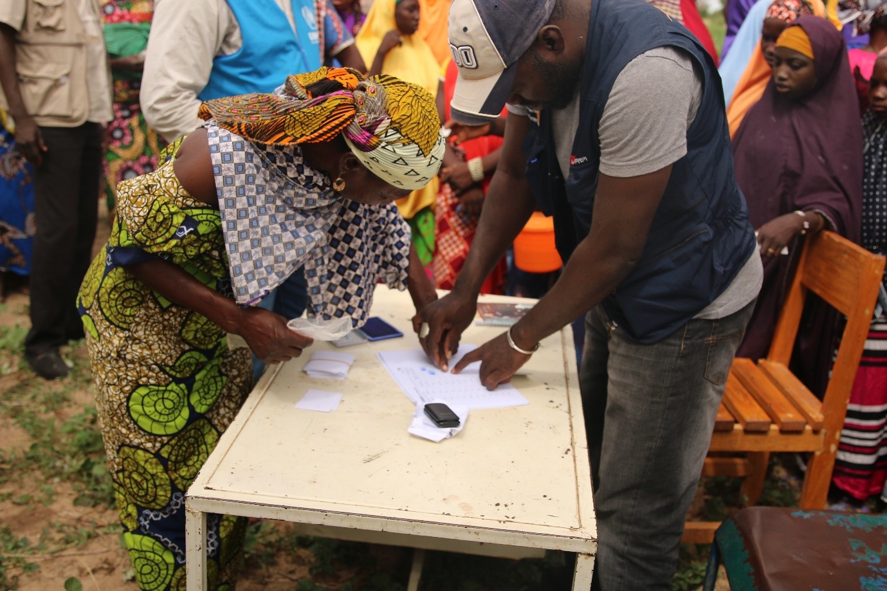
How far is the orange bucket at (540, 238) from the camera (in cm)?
332.8
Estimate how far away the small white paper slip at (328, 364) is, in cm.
193.0
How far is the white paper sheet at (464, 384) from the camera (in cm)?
188.1
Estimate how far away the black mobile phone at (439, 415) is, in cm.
166.8
